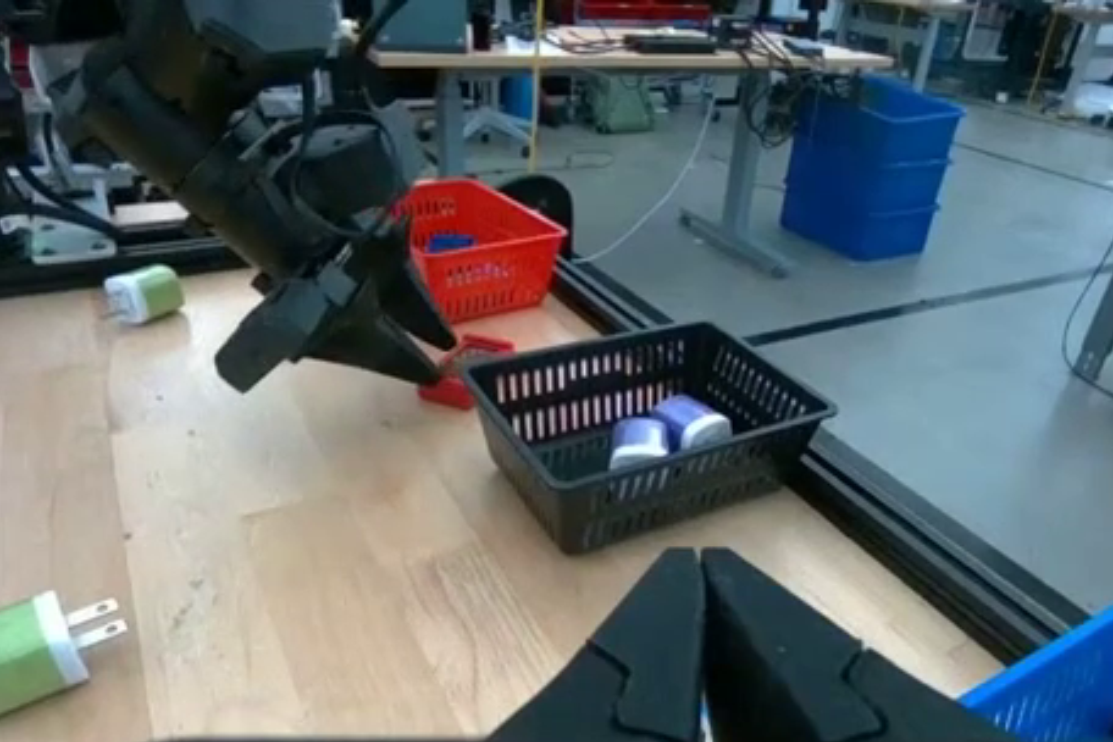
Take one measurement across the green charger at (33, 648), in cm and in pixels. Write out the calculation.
Real size ~ 3.3 cm
Edge pixels: (16, 603), (52, 694)
Apparent size = sqrt((52 - 16)**2 + (694 - 603)**2) = 98 px
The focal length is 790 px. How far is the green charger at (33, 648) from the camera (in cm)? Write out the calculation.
Distance from the camera = focal length * real size / apparent size = 790 * 3.3 / 98 = 26.6 cm
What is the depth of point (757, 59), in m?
2.318
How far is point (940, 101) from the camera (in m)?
2.777
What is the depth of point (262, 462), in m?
0.399
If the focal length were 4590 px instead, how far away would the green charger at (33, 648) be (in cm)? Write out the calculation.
Distance from the camera = focal length * real size / apparent size = 4590 * 3.3 / 98 = 154.6 cm
